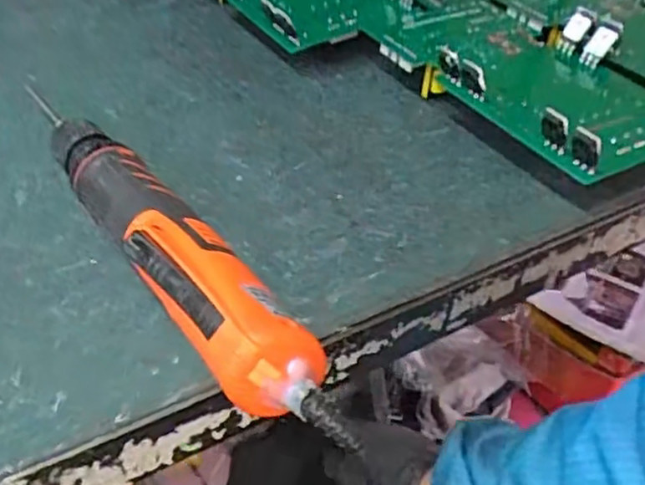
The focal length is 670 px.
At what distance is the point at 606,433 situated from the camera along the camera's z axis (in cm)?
36.7

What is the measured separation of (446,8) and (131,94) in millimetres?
277

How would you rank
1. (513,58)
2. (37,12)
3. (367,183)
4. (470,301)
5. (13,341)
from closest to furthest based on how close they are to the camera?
(13,341), (470,301), (367,183), (513,58), (37,12)

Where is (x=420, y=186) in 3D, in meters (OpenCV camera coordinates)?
(0.062, -0.036, 0.425)

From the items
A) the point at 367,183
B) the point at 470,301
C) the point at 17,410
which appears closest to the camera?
the point at 17,410

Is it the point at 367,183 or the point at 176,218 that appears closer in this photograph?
the point at 176,218

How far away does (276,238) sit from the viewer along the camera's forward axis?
381 mm

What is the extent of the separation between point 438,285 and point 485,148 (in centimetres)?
15.6

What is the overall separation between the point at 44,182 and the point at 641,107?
0.392 meters

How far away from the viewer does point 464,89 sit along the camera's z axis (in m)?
0.455

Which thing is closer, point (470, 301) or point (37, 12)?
point (470, 301)

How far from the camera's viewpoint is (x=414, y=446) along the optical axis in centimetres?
54.9

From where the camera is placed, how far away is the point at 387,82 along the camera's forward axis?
54.8 centimetres

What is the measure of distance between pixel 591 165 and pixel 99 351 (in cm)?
28.1

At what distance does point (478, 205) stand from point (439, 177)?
3.9 cm

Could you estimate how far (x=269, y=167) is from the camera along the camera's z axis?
0.438 metres

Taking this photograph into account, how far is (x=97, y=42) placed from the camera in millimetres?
591

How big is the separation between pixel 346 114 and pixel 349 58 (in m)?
0.095

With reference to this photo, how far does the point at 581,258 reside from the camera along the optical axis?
1.324 feet

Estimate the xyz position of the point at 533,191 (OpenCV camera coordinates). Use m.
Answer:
(0.134, -0.033, 0.426)

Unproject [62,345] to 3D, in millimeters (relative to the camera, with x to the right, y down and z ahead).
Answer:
(-122, 48, 316)

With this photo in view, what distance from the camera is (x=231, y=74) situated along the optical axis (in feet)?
1.786

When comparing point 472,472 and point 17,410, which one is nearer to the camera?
point 17,410
